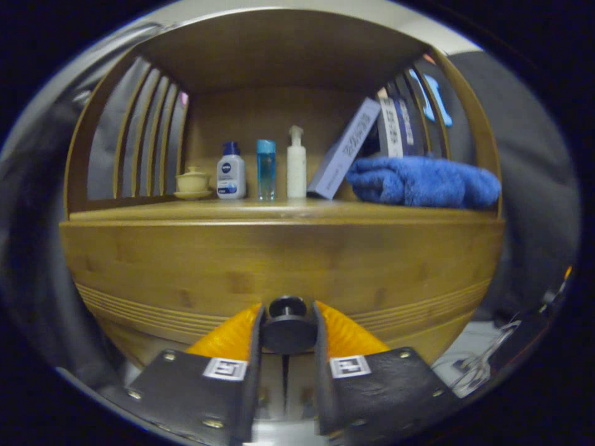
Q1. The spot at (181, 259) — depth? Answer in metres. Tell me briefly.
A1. 0.136 m, roughly.

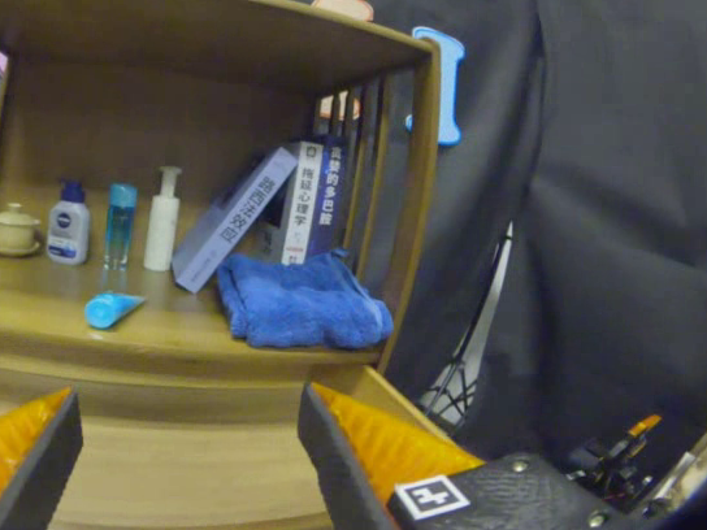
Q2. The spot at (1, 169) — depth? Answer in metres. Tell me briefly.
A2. 0.453 m, roughly.

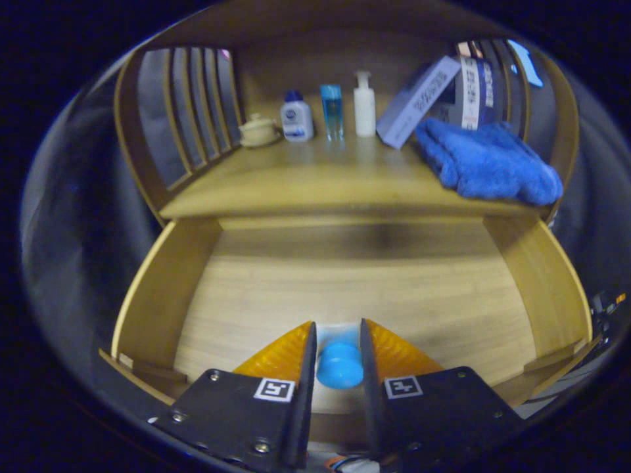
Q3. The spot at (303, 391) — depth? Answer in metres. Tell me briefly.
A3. 0.067 m, roughly.

